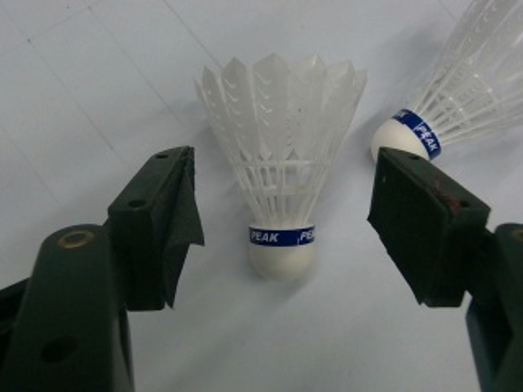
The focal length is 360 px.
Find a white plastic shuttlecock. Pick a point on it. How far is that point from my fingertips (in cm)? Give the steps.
Where the fingertips would meet: pixel (282, 180), depth ~ 10.8 cm
White plastic shuttlecock: pixel (515, 72), depth ~ 13.2 cm
Ahead = object depth - fingertip depth = 13.2 - 10.8 = 2.4 cm
Right of the fingertips ~ 8.9 cm
Down from the fingertips ~ -4.2 cm
Straight-line distance = sqrt(ahead**2 + right**2 + down**2) = sqrt(2.4**2 + 8.9**2 + (-4.2)**2) = 10.1 cm
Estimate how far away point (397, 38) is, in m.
0.18
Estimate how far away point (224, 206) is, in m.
0.15
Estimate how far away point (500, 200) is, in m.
0.17
